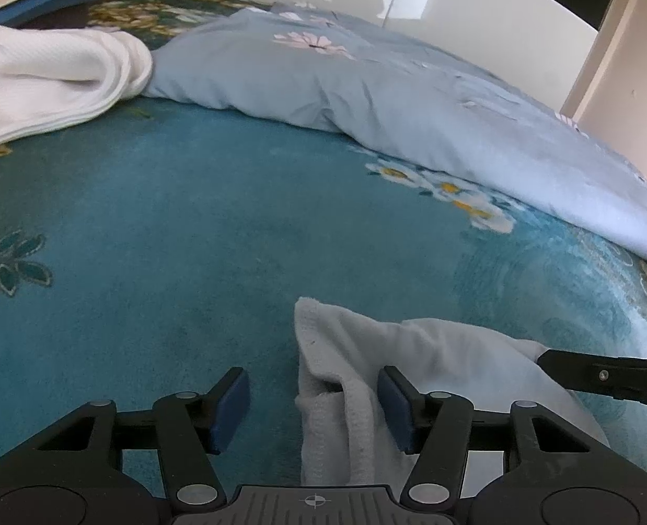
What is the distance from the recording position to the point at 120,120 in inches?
12.43

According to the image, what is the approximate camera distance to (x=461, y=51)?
5.227ft

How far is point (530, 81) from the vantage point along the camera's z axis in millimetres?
1642

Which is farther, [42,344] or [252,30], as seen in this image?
[252,30]

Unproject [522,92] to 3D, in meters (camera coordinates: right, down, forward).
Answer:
(0.694, -0.605, 1.147)

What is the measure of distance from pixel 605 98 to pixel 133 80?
12.122ft

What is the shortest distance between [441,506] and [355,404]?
0.084 metres

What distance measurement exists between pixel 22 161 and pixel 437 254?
13.20 inches

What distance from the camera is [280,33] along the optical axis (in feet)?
1.630

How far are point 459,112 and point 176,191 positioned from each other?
1.090ft

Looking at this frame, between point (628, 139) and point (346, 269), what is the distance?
129.46 inches

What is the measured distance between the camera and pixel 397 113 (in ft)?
1.274

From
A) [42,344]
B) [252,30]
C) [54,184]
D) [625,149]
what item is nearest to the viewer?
[42,344]

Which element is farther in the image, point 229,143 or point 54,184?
point 229,143

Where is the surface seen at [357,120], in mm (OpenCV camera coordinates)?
(35, -148, 388)

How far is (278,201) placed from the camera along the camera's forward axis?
0.278 metres

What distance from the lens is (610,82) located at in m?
2.459

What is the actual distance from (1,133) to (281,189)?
25.7cm

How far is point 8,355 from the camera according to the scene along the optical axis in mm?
127

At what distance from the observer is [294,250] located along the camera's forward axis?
0.241 metres

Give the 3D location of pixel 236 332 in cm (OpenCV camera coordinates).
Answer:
(-4.1, 3.3, 18.1)

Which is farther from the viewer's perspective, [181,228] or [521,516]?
[181,228]

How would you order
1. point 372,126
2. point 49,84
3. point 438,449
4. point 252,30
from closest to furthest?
1. point 438,449
2. point 49,84
3. point 372,126
4. point 252,30
